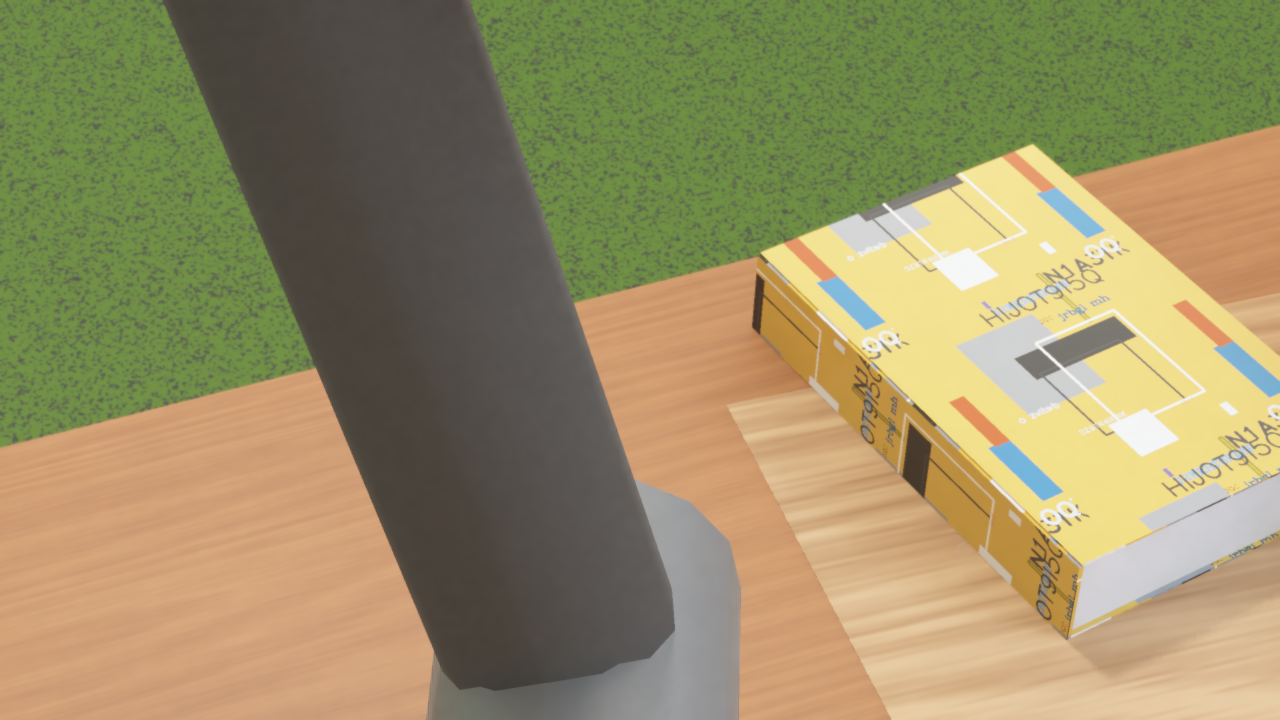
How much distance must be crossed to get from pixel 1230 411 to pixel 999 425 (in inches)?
3.16

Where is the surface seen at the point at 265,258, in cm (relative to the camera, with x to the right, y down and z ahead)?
(-30.2, -8.2, 266.9)

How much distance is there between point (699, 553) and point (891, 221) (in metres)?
0.283

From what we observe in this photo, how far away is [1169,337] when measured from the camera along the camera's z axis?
1.151 metres

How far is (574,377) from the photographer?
2.764ft

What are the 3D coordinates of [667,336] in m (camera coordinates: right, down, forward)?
(0.010, -0.008, 1.194)

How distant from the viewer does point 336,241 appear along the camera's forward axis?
2.580 feet

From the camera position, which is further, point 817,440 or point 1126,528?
point 817,440

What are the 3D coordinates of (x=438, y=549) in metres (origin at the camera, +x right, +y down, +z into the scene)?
(-0.052, 0.049, 0.855)

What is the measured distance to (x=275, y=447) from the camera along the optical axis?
114.2cm

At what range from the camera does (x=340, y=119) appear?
761mm

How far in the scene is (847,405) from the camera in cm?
115.9

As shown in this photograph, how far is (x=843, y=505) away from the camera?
1.132 metres

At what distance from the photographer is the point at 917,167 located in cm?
279.2

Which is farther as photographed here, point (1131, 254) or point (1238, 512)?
point (1131, 254)

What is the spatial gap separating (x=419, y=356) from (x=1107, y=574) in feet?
1.151

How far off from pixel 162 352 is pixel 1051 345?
59.96 inches

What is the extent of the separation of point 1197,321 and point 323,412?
30.7 centimetres

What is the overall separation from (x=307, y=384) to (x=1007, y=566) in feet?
0.836

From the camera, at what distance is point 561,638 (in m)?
0.876

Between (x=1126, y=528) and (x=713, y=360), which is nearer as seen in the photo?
(x=1126, y=528)
